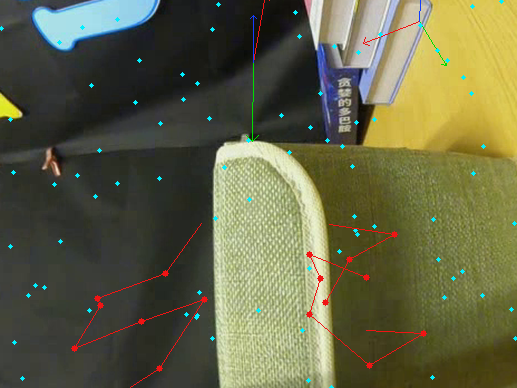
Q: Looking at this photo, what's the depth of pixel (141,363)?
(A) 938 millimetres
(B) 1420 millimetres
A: (A)
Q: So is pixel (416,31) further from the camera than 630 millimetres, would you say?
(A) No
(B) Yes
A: (A)
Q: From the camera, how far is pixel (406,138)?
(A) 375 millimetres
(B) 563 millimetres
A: (A)
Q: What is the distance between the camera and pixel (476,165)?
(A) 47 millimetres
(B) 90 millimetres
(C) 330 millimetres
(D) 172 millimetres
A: (D)
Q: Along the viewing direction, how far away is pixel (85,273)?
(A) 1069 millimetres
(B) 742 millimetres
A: (A)
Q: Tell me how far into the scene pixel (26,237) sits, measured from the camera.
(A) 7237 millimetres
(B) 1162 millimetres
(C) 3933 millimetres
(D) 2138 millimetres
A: (B)
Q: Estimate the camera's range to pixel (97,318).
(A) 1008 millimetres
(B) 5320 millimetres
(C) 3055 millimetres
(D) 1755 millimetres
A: (A)
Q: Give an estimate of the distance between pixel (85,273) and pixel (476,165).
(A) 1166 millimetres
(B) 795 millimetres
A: (A)
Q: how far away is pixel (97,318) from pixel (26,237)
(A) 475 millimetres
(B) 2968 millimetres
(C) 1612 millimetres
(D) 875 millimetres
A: (A)
